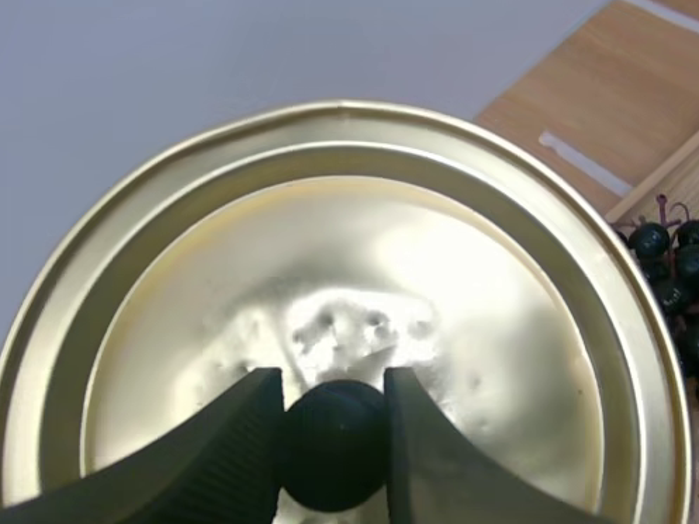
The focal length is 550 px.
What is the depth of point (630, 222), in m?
0.37
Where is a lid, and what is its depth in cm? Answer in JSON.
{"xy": [346, 239], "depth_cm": 15.4}
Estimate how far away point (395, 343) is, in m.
0.15
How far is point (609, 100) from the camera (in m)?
0.43
